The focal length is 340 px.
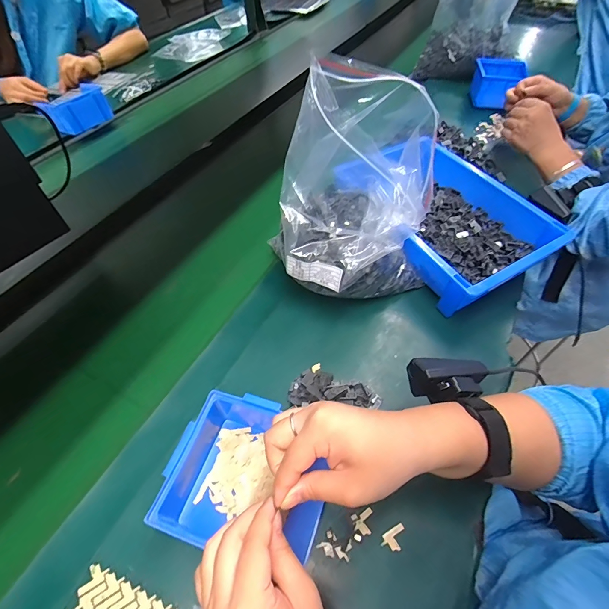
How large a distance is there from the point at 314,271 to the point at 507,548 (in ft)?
1.17

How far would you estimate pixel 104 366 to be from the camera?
44.5 cm

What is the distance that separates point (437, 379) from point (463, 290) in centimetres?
16.6

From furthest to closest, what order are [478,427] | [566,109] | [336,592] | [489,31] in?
1. [489,31]
2. [566,109]
3. [336,592]
4. [478,427]

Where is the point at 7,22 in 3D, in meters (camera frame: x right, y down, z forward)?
(-0.825, -0.782, 0.952)

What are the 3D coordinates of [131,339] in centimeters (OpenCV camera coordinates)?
(-23.6, 4.8, 46.7)

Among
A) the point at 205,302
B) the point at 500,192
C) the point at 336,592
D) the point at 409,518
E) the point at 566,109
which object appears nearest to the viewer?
the point at 336,592

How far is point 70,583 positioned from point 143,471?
98 mm

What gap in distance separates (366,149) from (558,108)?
1.913ft

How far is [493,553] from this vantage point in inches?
14.07

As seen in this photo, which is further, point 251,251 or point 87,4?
point 87,4

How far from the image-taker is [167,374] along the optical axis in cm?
43.4

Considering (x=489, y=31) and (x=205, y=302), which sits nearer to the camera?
(x=205, y=302)

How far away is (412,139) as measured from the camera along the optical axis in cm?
40.5

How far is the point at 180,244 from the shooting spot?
65.2 centimetres

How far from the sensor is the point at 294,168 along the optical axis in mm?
383

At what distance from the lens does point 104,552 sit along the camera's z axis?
0.31 m

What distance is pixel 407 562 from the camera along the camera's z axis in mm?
313

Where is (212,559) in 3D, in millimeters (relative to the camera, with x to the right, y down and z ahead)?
(-62, 172, 232)

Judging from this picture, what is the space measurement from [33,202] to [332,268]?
0.48 m

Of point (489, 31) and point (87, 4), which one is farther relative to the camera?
point (87, 4)

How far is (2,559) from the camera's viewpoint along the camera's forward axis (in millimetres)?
329

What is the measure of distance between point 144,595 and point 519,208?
658mm
